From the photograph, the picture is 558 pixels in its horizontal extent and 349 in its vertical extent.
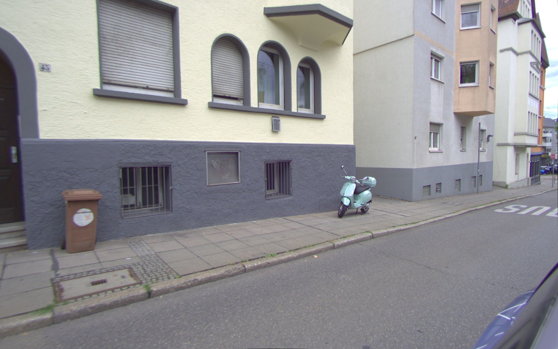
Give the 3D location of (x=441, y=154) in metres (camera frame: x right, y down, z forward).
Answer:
(8.16, -0.80, 14.18)

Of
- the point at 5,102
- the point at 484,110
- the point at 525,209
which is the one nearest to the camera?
the point at 5,102

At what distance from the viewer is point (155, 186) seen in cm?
631

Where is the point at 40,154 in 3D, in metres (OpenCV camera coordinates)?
(-3.60, -0.25, 4.43)

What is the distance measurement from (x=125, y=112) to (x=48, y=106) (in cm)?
112

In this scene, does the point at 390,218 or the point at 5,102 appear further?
the point at 390,218

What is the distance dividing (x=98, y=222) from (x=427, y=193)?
1353 cm

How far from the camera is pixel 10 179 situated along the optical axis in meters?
4.73

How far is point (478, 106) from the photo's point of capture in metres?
15.0

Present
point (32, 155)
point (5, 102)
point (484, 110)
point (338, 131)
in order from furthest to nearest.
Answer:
point (484, 110), point (338, 131), point (5, 102), point (32, 155)

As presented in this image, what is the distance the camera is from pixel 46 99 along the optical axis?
4.54m

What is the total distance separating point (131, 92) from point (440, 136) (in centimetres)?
1434

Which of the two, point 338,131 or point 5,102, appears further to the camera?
point 338,131

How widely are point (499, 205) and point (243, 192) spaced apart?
1196cm

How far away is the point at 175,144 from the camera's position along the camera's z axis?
19.0 feet

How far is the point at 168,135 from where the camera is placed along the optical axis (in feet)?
19.1

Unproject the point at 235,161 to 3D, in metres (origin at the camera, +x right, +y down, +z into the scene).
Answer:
(-0.93, -0.21, 6.82)

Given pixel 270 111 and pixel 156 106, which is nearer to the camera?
pixel 156 106

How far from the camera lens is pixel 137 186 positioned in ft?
19.1

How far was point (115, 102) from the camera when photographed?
5.18 meters

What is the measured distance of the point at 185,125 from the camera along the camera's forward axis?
19.8 feet

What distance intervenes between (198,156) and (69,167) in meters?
2.23

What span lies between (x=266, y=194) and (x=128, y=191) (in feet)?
11.8
